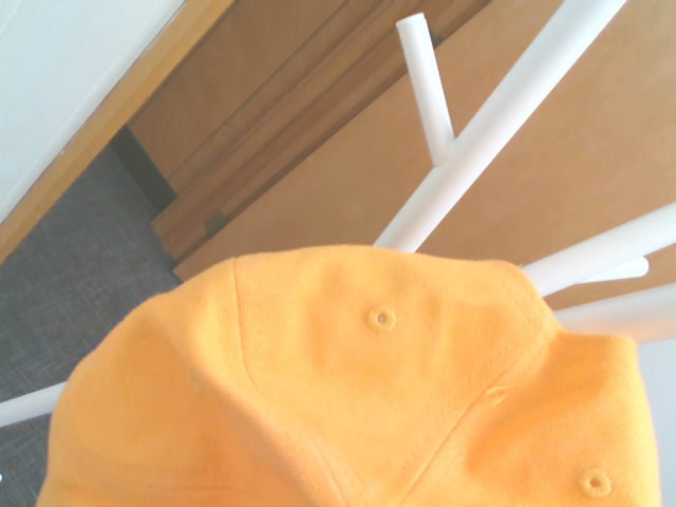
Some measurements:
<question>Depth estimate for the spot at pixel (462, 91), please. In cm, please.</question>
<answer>136.7</answer>
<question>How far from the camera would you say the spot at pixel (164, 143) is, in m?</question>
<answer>1.797</answer>
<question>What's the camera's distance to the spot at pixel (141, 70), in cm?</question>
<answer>64.1</answer>
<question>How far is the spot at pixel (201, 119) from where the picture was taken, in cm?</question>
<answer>170.7</answer>
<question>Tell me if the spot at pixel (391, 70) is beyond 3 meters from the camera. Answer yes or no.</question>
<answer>no</answer>
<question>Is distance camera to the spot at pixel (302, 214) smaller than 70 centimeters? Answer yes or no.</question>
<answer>no</answer>
